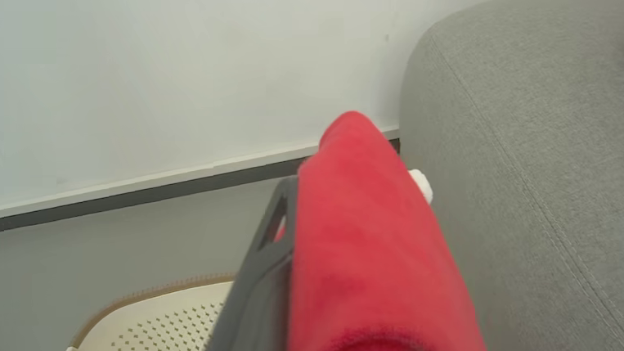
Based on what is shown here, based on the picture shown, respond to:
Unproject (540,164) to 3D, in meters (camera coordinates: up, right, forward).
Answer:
(0.008, 0.174, 0.301)

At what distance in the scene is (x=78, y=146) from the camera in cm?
72.0

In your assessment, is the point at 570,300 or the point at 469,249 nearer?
the point at 570,300

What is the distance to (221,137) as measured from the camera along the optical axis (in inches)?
28.66

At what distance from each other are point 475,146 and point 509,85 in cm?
6.6

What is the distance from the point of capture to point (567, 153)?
0.960 feet

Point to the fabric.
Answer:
[368,263]

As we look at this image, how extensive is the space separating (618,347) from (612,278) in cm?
3.8

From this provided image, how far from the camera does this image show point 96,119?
2.248 ft

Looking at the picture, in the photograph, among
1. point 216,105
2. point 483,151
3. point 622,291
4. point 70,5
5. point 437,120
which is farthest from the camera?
point 216,105

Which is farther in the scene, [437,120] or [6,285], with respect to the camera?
[6,285]

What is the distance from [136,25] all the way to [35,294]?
0.503 m

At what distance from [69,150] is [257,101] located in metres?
0.356

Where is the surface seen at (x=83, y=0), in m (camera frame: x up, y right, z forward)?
(0.248, -0.325, 0.552)

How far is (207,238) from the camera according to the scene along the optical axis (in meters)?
0.728

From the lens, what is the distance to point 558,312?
254 mm

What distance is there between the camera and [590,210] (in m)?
0.262

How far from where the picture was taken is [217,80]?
651mm
